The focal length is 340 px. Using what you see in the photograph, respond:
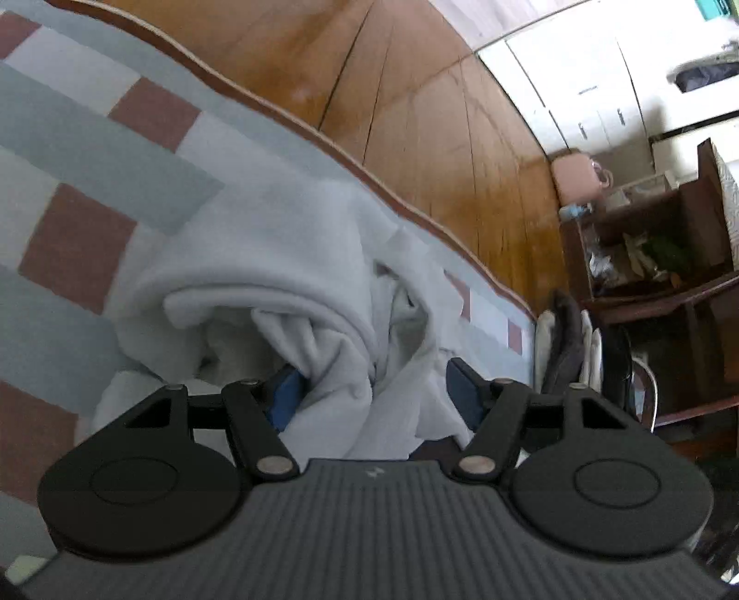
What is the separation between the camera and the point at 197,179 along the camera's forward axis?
0.24m

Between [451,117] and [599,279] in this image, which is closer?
[451,117]

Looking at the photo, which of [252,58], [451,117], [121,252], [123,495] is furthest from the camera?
[451,117]

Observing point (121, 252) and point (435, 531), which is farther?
point (121, 252)

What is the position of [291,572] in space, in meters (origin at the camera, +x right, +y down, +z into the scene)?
(-0.012, 0.040, 0.039)

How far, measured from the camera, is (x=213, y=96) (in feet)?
0.84

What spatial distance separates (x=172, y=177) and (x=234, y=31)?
219mm

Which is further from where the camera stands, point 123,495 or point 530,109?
point 530,109

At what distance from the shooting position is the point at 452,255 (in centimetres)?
49.7

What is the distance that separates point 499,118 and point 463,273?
736mm

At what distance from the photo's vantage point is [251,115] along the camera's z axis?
0.944ft

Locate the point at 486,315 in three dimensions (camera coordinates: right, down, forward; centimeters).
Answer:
(17.9, 2.5, 54.1)

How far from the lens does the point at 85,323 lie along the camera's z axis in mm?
167

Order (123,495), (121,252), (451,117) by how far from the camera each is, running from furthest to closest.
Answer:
(451,117)
(121,252)
(123,495)

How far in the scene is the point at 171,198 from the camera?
0.22 metres

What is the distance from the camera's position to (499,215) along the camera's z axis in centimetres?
70.6

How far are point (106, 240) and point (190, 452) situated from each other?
20.3cm

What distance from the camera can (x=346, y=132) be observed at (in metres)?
0.39

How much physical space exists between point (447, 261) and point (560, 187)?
1215mm

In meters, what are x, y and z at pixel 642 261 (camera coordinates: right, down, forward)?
(1.109, -0.156, 1.137)

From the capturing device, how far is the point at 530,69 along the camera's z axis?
40.63 inches

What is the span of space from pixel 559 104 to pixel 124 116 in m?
1.52

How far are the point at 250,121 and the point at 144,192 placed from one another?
0.13 m
